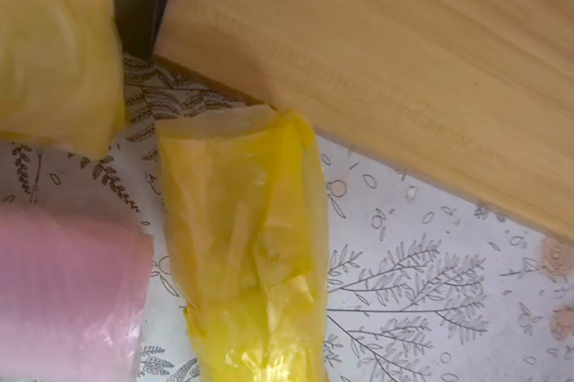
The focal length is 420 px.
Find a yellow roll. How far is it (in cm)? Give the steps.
Location: (244, 184)
Endpoints: (185, 316), (325, 302)
Span in the image = √((325 - 185)² + (316 - 302)²) = 141 px
Actual span ≈ 5.1 cm
Depth = focal length × actual span / span in the image = 420 × 5.1 / 141 = 15.2 cm
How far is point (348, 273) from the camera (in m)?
0.209
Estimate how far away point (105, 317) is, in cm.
13.7
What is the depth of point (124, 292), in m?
0.139
